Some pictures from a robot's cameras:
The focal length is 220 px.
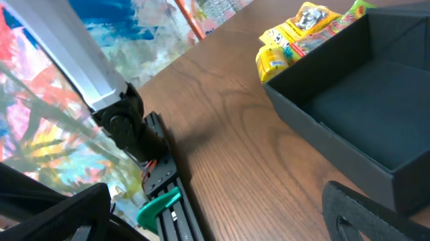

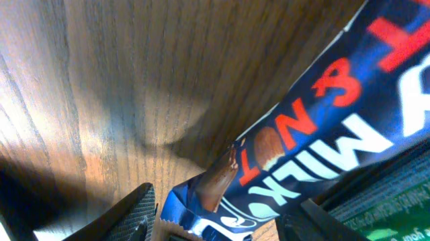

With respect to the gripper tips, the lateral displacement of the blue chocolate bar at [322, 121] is 1 in to the right.
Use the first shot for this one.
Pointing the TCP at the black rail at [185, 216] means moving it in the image down.
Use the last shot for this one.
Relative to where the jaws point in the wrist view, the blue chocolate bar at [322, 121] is 2 in up.
